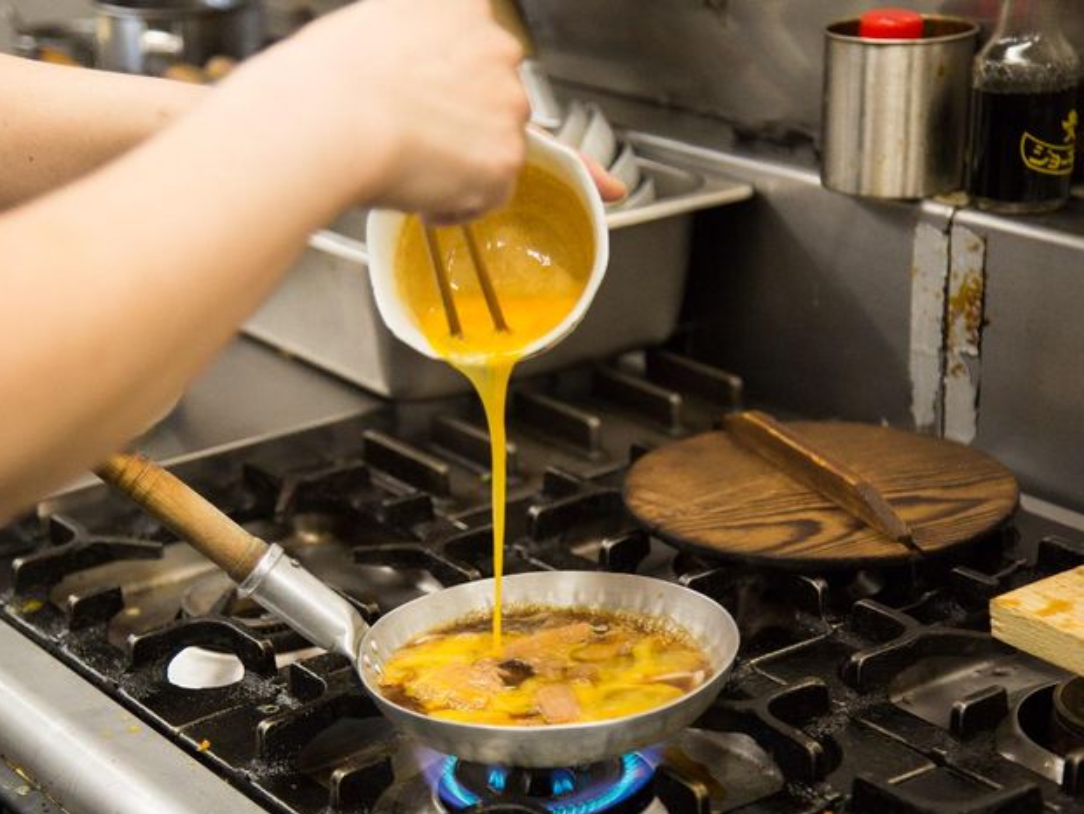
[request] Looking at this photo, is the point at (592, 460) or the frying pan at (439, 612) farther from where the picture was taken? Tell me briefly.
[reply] It's the point at (592, 460).
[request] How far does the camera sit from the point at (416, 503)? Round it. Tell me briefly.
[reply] 6ft.
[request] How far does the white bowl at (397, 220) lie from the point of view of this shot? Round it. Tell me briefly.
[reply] Estimated at 5ft.
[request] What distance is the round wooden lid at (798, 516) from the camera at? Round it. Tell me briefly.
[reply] The camera is 6ft from the round wooden lid at (798, 516).
